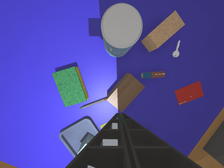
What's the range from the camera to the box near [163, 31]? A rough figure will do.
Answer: approximately 211 millimetres
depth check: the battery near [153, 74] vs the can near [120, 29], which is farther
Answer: the battery
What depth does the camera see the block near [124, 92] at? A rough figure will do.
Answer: approximately 236 millimetres
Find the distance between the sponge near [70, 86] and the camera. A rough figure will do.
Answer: approximately 245 millimetres
